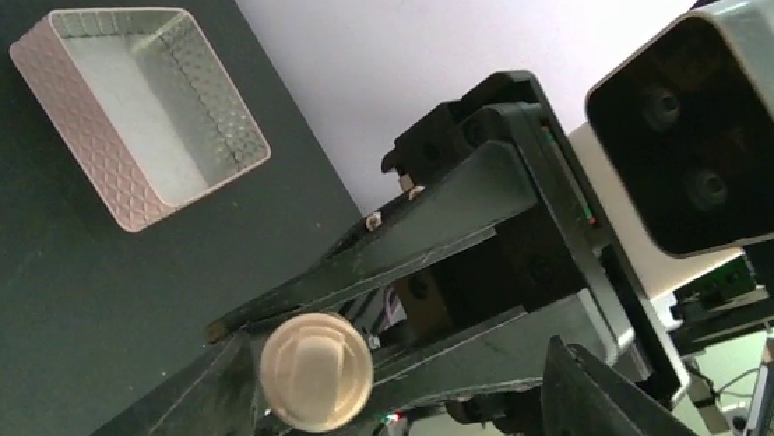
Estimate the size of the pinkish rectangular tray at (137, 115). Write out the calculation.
Physical size ≈ 18.9 cm
Edge pixels: (84, 9), (201, 196)
Size in the image = √((201 − 84)² + (196 − 9)²) = 221 px
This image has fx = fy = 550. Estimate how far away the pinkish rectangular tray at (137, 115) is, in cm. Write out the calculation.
Depth = focal length × physical size / size in the image = 550 × 18.9 / 221 = 47.0 cm
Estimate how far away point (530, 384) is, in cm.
12.3
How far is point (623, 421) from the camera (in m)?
0.063
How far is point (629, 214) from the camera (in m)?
0.164
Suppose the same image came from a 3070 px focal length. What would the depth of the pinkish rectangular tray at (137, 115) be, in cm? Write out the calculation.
Depth = focal length × physical size / size in the image = 3070 × 18.9 / 221 = 262.5 cm
